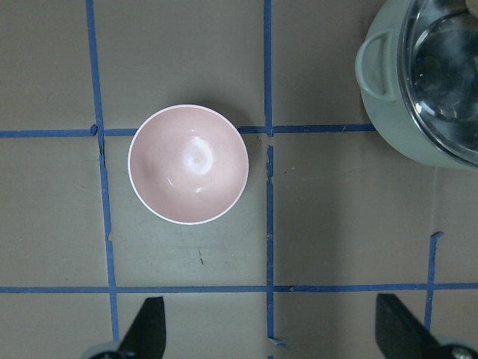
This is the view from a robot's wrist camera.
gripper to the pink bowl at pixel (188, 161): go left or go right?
left
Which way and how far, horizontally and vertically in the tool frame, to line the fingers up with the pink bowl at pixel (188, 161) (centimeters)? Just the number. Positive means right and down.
-8.9, -4.8
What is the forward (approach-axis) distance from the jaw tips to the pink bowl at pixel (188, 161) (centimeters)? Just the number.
33.3
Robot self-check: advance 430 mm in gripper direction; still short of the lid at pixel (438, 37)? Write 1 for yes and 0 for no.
0
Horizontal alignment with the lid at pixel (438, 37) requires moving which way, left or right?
right
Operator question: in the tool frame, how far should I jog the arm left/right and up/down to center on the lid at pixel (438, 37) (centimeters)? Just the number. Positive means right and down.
22.6, -20.2
